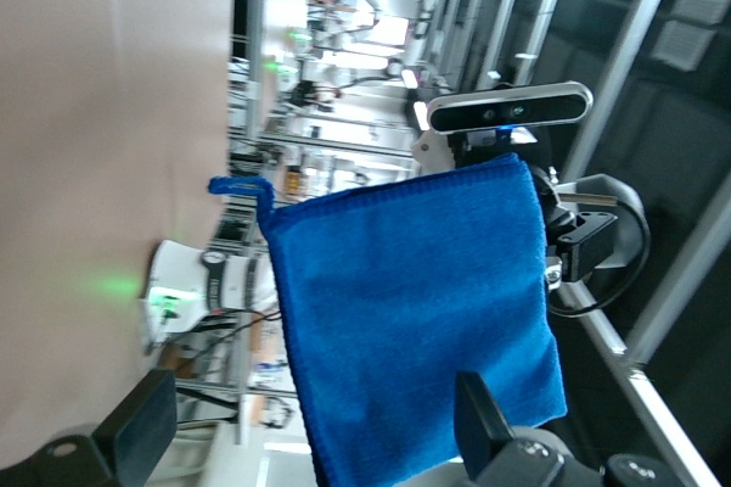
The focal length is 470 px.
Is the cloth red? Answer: No, it's blue.
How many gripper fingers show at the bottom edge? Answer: There are two gripper fingers.
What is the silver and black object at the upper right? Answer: It is a camera with a silver rim and a black front.
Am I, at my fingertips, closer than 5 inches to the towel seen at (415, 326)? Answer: Yes.
